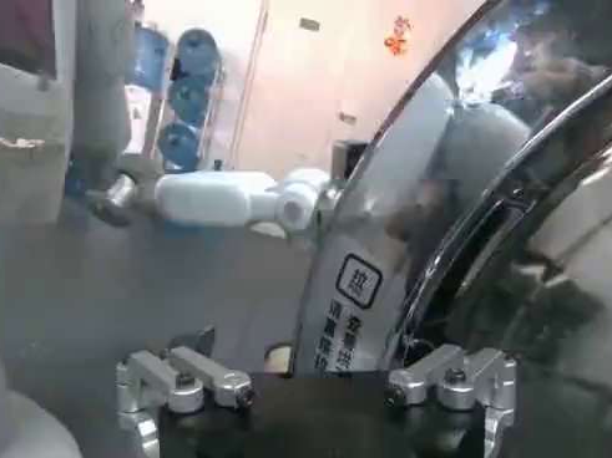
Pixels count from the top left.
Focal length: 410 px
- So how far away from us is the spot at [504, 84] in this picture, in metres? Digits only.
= 0.173
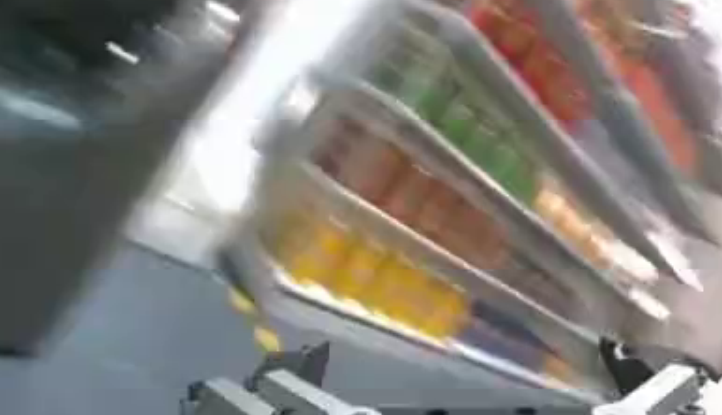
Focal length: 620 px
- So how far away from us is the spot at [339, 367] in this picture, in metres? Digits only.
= 1.958
